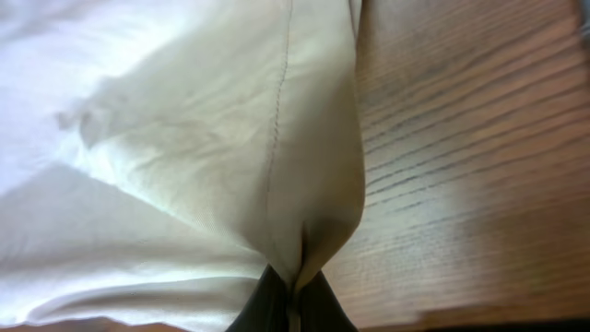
| measured depth of pixel (424, 192) (inches) | 8.0 |
| straight-line distance pixel (253, 161) to pixel (433, 258) (inches) | 5.9 |
| camera range to pixel (416, 135) (inches) | 7.5 |
| pixel (372, 64) to pixel (457, 175) straight line (inches) | 3.6 |
| range pixel (424, 192) to pixel (416, 135) (inches) | 1.6 |
| estimated depth of pixel (253, 161) (inches) | 8.3 |
